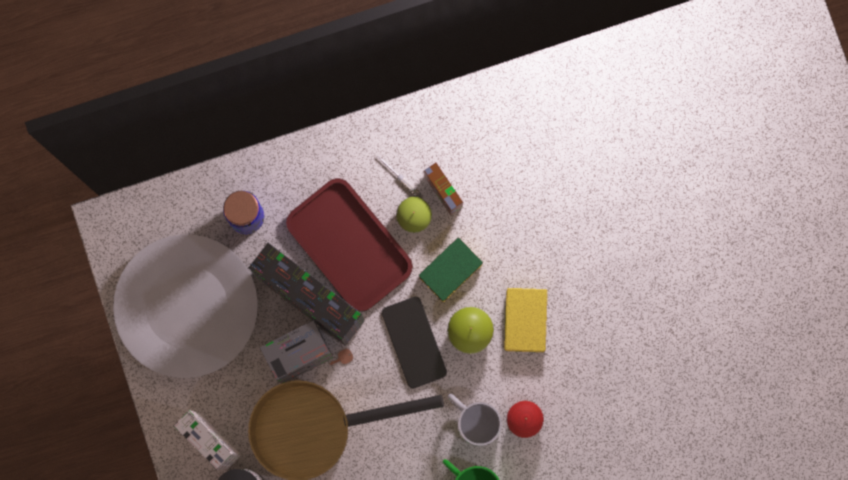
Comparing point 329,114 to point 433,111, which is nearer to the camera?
point 433,111

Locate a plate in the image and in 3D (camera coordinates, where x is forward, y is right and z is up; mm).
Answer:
(185, 306), at (3866, -418, -116)

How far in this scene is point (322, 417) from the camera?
12.617 ft

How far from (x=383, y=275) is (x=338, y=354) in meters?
0.159

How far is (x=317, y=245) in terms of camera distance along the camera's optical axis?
12.728ft

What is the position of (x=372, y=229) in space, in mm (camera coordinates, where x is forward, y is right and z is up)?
(3883, -91, 18)

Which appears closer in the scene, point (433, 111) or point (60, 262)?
point (433, 111)

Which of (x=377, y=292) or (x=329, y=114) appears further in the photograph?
(x=329, y=114)

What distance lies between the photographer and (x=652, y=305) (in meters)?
3.872

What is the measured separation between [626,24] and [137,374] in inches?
41.80

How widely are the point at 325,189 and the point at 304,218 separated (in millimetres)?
63

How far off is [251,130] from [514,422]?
0.925 meters

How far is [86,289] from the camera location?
471.7cm

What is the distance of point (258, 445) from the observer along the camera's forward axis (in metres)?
3.840

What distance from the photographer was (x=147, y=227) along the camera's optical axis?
3.886 meters

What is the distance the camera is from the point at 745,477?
383.9cm

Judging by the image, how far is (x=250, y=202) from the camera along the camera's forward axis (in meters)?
3.760

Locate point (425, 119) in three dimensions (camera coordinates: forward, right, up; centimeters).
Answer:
(390.7, 0.3, 21.3)
